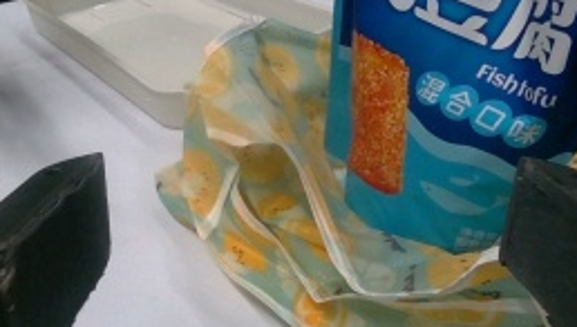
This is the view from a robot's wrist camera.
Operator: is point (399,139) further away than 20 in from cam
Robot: No
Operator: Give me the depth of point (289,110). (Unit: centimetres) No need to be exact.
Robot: About 30 cm.
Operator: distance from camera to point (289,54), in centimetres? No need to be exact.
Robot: I'd estimate 33 cm.
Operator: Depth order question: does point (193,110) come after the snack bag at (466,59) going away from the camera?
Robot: Yes
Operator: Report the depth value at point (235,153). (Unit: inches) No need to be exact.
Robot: I'd say 10 in.
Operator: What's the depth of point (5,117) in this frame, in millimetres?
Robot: Roughly 397 mm.
